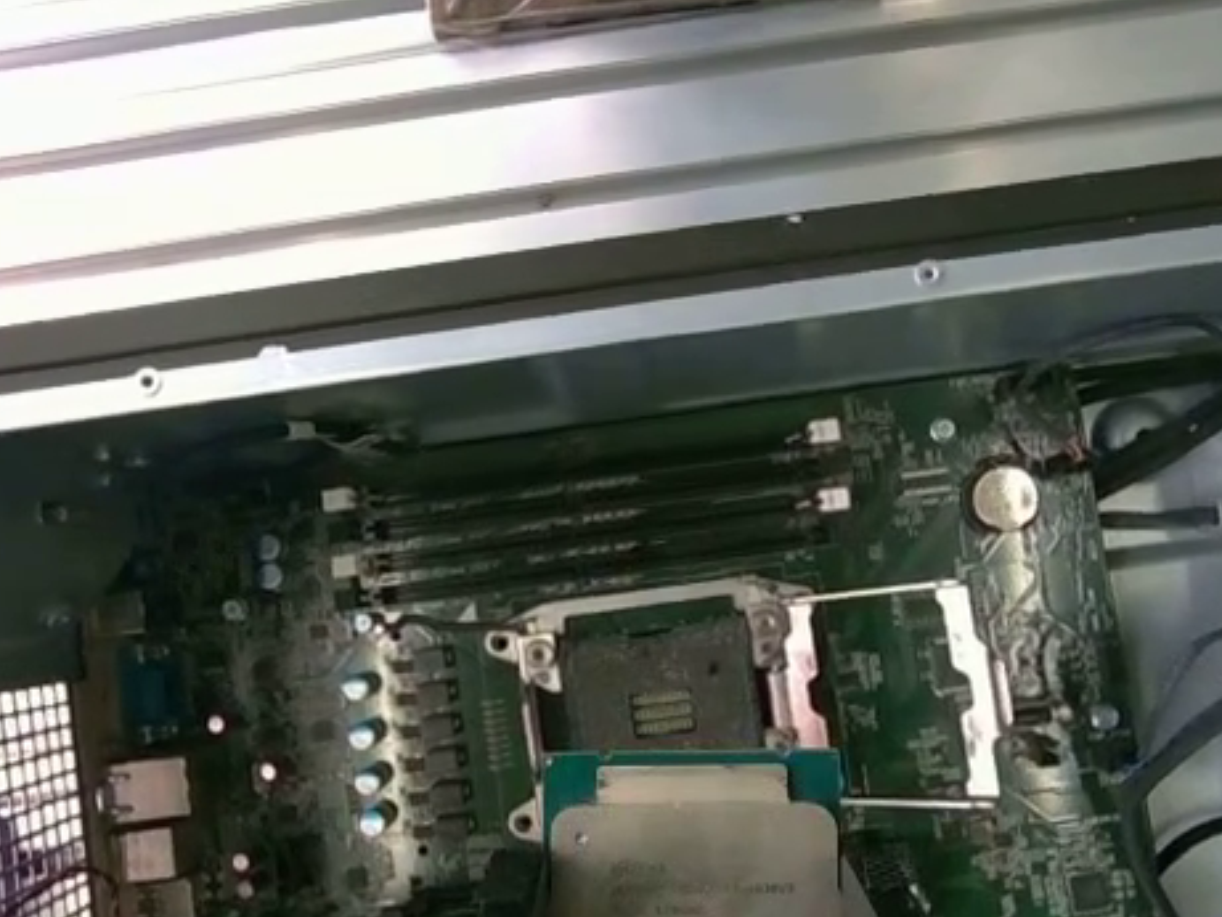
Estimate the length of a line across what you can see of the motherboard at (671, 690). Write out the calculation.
Actual size ≈ 30.6 cm
Edges: (120, 690), (1122, 690)
Apparent size = 1122 − 120 = 1002 px
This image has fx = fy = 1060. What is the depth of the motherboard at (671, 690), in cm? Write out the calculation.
Distance = focal length × actual size / apparent size = 1060 × 30.6 / 1002 = 32.4 cm
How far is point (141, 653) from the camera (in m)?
0.324
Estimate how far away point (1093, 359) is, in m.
0.331
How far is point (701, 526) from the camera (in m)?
0.327
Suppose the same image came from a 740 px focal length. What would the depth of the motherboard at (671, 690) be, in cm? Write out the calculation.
Distance = focal length × actual size / apparent size = 740 × 30.6 / 1002 = 22.6 cm
